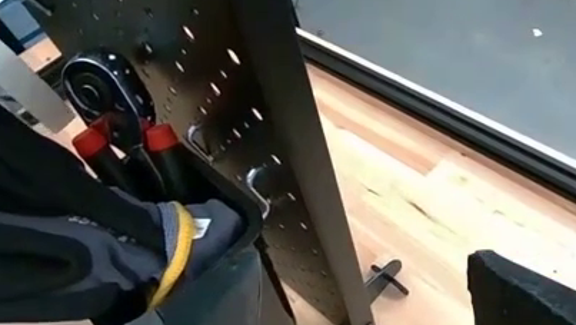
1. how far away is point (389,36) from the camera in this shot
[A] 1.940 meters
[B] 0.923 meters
[A] 1.940 meters
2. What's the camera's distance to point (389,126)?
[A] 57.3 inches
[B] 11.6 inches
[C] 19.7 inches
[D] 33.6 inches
[C] 19.7 inches
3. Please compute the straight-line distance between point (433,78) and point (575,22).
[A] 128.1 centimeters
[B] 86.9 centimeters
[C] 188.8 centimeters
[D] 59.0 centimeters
[D] 59.0 centimeters
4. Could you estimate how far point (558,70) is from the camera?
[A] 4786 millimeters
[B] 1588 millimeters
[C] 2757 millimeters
[B] 1588 millimeters
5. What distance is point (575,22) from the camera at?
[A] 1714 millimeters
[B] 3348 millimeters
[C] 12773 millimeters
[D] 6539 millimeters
[A] 1714 millimeters
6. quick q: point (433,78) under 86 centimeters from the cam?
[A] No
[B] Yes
[A] No
